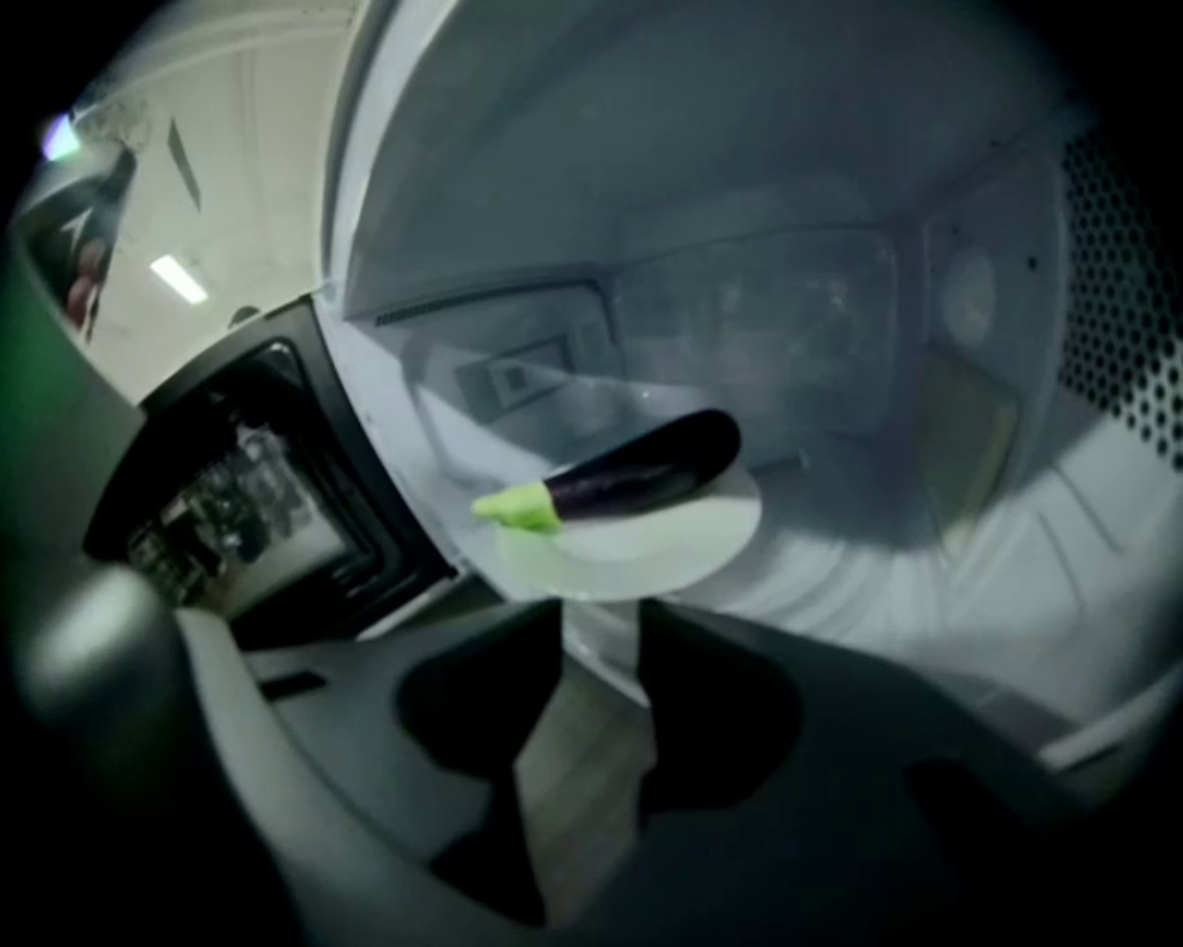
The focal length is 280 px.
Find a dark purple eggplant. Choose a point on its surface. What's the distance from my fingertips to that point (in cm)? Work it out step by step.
Where the fingertips would meet: pixel (579, 598), depth ~ 10.7 cm
Dark purple eggplant: pixel (640, 478), depth ~ 14.3 cm
Ahead = object depth - fingertip depth = 14.3 - 10.7 = 3.6 cm
Right of the fingertips ~ 3.0 cm
Down from the fingertips ~ -4.8 cm
Distance = sqrt(ahead**2 + right**2 + down**2) = sqrt(3.6**2 + 3.0**2 + (-4.8)**2) = 6.7 cm
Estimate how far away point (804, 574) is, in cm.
10.9
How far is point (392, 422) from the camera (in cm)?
16.1
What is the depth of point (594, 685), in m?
0.134
